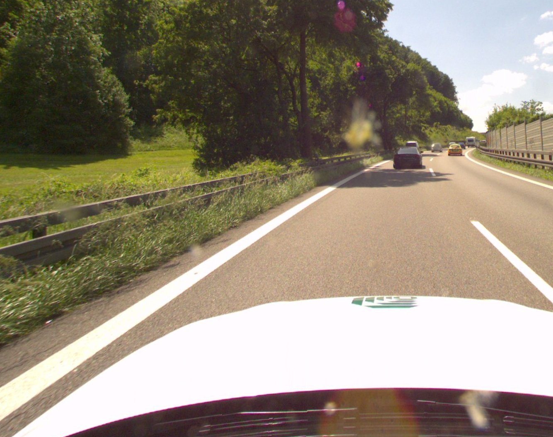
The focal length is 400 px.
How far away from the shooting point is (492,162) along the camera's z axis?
91.9 feet

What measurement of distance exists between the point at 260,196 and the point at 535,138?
22560 millimetres

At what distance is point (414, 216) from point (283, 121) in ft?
55.5

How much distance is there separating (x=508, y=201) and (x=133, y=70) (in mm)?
62182

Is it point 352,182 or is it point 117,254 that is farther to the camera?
point 352,182

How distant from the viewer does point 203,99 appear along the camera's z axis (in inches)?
885

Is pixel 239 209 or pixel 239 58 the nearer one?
pixel 239 209

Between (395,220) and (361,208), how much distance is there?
66.5 inches

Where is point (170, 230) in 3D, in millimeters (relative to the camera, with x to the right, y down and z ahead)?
(-1461, 137, 6628)

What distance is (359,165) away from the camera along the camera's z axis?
86.9 feet

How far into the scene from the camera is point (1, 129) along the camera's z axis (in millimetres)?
40392

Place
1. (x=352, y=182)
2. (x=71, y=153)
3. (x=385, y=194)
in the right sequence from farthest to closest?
(x=71, y=153) → (x=352, y=182) → (x=385, y=194)

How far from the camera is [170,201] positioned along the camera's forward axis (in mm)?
7722

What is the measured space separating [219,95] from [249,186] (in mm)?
16744

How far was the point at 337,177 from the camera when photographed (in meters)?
19.3

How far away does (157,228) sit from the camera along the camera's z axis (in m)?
6.23

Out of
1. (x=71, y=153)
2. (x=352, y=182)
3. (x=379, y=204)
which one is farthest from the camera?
(x=71, y=153)

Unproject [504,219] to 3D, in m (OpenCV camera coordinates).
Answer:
(4.66, 0.11, 7.58)

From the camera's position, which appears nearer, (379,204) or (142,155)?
(379,204)

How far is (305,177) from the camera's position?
567 inches

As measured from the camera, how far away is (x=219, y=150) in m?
23.0

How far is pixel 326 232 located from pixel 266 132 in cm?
1534

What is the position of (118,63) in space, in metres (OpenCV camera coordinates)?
(-20.99, -21.23, 59.56)
